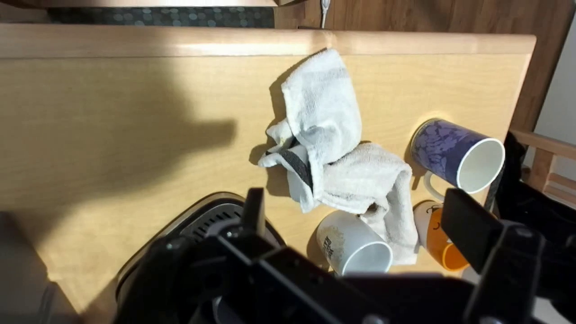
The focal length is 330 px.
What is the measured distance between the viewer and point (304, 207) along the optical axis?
357mm

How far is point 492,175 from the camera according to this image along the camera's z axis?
451 mm

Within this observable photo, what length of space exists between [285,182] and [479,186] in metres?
0.27

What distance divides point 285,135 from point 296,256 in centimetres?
28.5

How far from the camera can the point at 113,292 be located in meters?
0.41

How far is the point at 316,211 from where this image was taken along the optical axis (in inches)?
18.99

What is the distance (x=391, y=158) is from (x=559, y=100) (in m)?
2.02

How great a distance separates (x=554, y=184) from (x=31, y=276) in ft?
4.62

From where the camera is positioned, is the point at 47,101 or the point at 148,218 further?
the point at 148,218

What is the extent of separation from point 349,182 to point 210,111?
18.2 centimetres

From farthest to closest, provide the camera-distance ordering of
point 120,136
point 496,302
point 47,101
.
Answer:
point 120,136
point 47,101
point 496,302

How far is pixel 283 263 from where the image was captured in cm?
9.2

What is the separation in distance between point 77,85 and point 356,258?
0.38 meters

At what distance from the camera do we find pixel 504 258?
93 millimetres

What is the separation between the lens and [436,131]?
46.1 centimetres

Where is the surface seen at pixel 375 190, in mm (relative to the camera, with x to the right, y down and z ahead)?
(108, 34, 419)

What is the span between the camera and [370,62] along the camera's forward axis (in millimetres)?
414

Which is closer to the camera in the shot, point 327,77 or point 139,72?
point 139,72

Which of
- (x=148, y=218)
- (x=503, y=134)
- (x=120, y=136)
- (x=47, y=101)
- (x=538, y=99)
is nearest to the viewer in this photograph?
(x=47, y=101)

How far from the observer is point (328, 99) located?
36.7cm

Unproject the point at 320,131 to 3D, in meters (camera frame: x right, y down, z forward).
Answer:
(0.033, -0.035, 0.362)

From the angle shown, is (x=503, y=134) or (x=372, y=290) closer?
(x=372, y=290)

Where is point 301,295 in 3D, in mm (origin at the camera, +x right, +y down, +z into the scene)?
(3, 32, 81)
